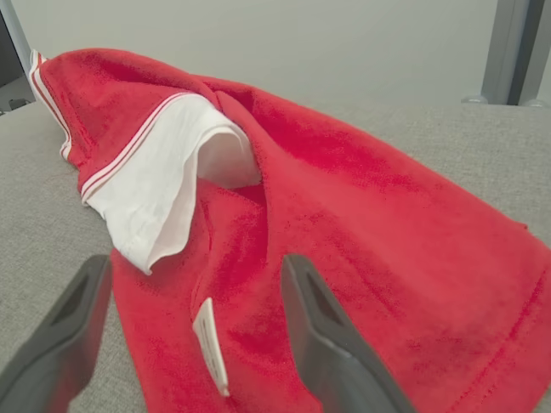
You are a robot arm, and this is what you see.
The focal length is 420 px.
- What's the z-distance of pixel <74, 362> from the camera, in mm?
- 72 millimetres
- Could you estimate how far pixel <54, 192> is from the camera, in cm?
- 27 centimetres
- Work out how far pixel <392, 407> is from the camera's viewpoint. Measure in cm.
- 7 centimetres
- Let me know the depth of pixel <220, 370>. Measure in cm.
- 13 centimetres
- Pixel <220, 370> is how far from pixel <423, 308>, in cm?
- 7 centimetres
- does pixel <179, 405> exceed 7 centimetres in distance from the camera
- Yes
